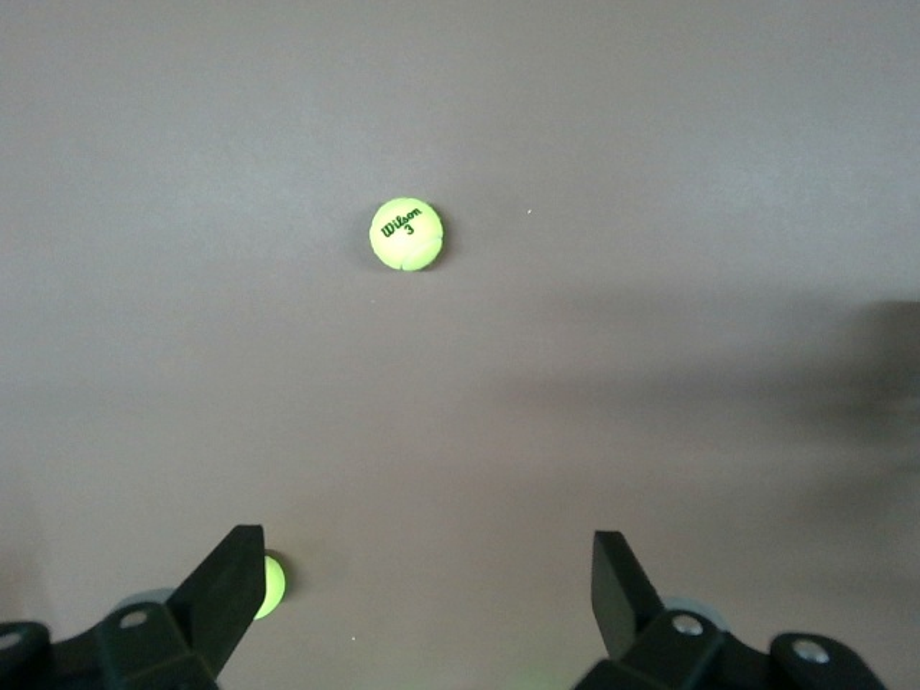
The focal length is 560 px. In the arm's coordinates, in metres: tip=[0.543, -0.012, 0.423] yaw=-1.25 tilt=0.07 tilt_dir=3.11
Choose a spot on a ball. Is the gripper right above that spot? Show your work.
Ball: pixel (407, 230)
Spot straight below the gripper: (465, 346)
Error right in the image ≈ -0.050 m
Error up in the image ≈ 0.117 m
Image right, in the arm's axes = (cos(yaw), sin(yaw)) = (cos(-1.25), sin(-1.25)) = (0.315, -0.949)
Image up, in the arm's axes = (-sin(yaw), cos(yaw)) = (0.949, 0.315)
Move = error right × image right + error up × image up = -0.050 × (0.315, -0.949) + 0.117 × (0.949, 0.315) = (0.095, 0.084) m
Target = tip + move = (0.543, -0.012) + (0.095, 0.084) = (0.638, 0.072) m
Distance to move = √(0.095² + 0.084²) = 0.127 m
Lined up (within 0.02 m)? 0.127 ≥ 0.02, so no
